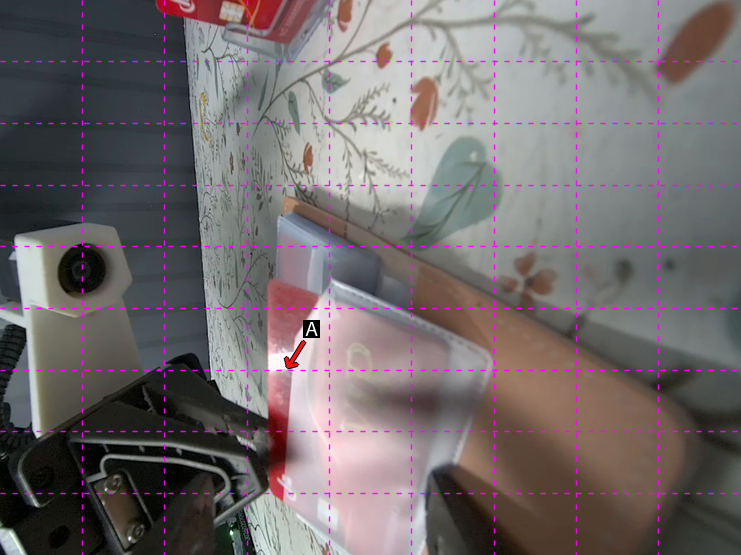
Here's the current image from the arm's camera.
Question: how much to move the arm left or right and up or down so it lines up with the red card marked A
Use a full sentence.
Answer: The end effector points straight at the red card marked A after shifting 0.009 m to the left and 0.015 m up.

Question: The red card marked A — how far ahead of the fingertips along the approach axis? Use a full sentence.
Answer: Depth-wise, along the approach, the red card marked A lies in front of the fingers by 0.032 m.

